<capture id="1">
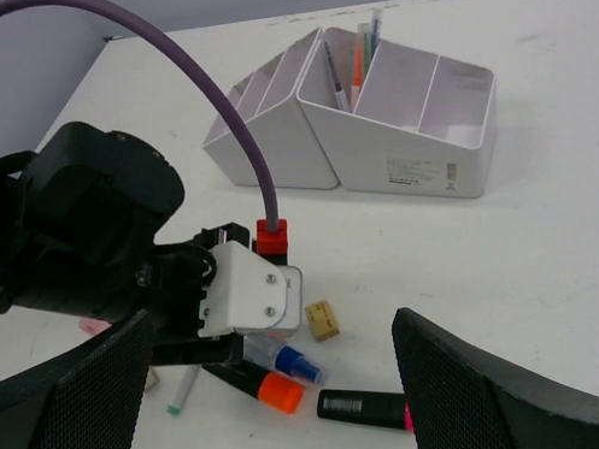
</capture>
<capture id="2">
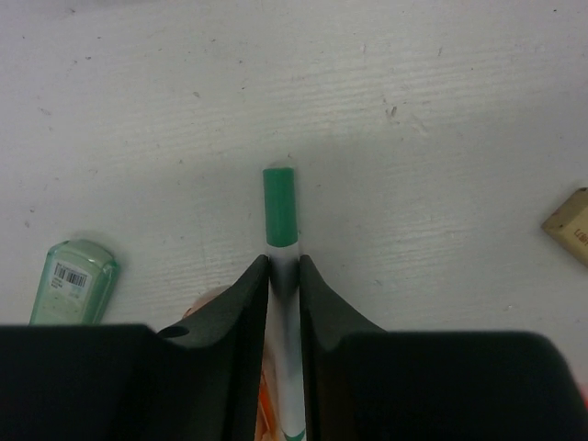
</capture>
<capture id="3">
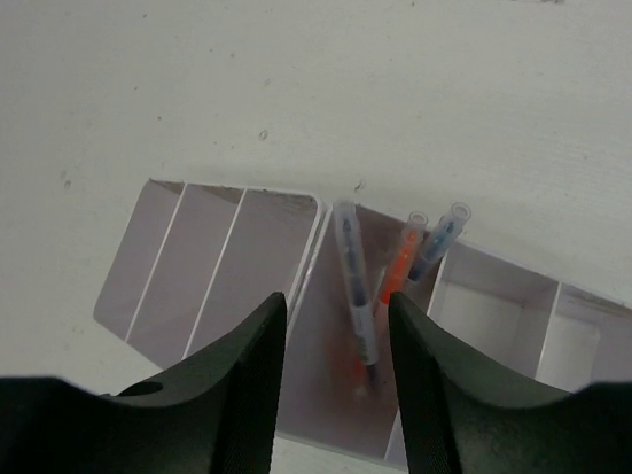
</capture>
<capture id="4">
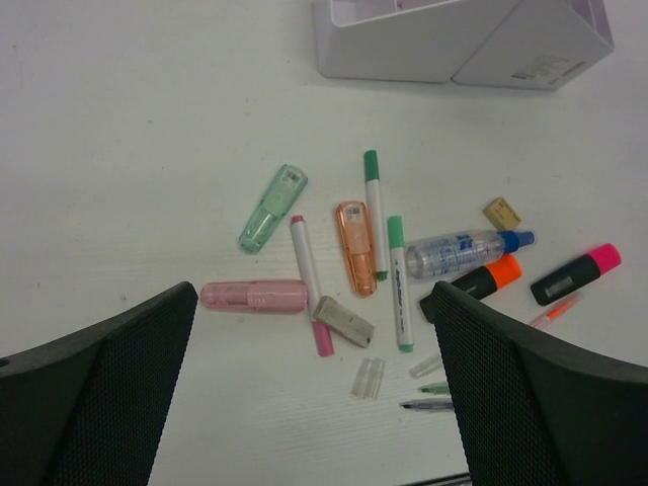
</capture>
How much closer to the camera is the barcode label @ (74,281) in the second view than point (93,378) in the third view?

20.1 cm.

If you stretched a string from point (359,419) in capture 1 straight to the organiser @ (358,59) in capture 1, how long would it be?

31.8 cm.

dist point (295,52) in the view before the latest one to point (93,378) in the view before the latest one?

29.7 cm.

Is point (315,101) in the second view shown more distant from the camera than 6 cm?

Yes.

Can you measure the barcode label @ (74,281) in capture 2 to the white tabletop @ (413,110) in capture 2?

15.2 cm.

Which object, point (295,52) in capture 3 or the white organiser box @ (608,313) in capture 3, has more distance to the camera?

Point (295,52) in capture 3.

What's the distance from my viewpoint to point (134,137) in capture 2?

14.5 cm.

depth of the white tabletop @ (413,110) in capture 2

13.7 cm.

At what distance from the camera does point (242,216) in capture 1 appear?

54.5 cm.

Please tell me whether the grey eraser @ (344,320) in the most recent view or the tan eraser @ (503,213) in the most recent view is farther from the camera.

The tan eraser.

